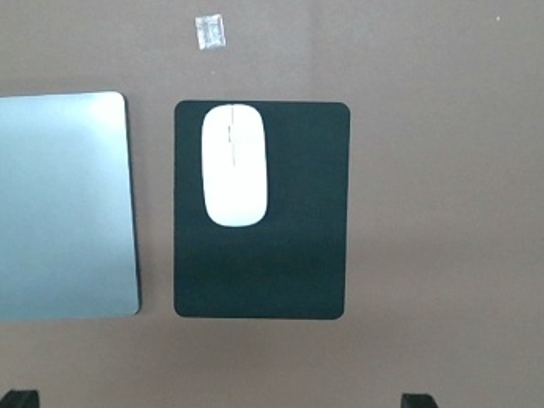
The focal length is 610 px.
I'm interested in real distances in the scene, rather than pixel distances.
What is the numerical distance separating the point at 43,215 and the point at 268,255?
21.5 cm

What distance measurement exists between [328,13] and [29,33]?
0.910 feet

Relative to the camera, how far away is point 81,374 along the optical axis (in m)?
0.60

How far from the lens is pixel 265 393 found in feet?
1.99

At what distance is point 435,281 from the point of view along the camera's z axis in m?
0.59

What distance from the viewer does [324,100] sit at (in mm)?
567

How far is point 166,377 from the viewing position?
602 millimetres

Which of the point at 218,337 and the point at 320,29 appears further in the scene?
the point at 218,337

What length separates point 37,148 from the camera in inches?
22.00

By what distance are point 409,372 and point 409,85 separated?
0.28m

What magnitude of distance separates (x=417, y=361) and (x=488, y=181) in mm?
187

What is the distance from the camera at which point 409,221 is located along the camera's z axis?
1.917 feet

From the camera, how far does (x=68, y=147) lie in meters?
0.56

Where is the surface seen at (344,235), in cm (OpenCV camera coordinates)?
(6.9, 2.9, 58.4)

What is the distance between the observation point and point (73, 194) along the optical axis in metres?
0.56

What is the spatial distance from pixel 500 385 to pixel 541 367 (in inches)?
1.70

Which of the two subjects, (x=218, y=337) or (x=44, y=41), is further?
(x=218, y=337)

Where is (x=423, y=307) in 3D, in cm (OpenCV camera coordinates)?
(14.6, 10.0, 59.6)

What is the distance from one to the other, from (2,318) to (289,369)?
0.921 feet

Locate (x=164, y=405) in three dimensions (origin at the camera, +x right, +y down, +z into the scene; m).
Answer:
(-0.106, 0.198, 0.606)
